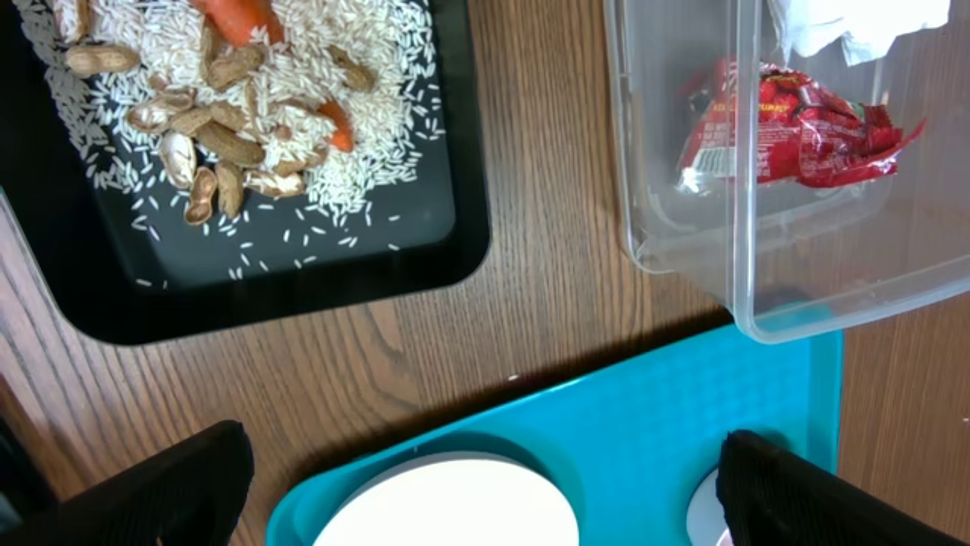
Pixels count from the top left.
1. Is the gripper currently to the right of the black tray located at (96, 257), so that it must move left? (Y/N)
Y
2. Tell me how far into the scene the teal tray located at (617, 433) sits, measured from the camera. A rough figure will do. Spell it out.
thirty-five centimetres
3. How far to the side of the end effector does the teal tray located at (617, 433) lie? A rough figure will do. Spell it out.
right: nine centimetres
